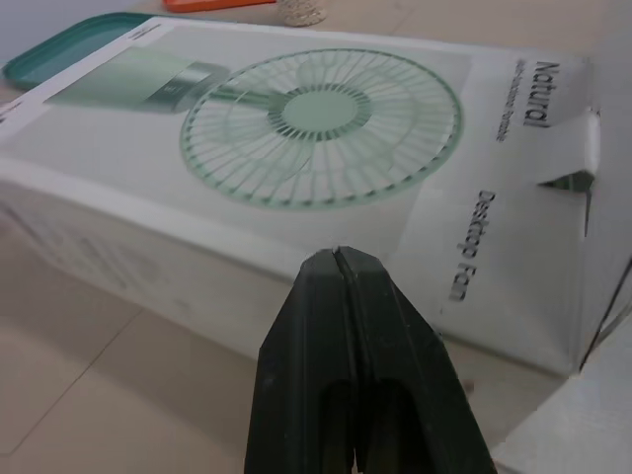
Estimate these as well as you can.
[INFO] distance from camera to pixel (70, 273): 8.2 inches
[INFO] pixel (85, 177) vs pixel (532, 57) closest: Pixel (85, 177)
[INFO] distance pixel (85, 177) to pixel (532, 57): 7.2 inches
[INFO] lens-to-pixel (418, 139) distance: 5.2 inches
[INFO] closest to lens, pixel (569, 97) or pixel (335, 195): Pixel (335, 195)
